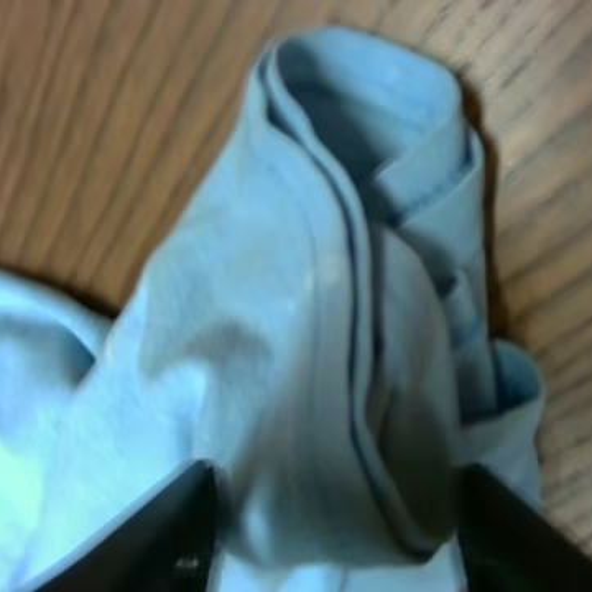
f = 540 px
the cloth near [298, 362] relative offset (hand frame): left: 0.6 cm, up: 2.2 cm, forward: 0.7 cm
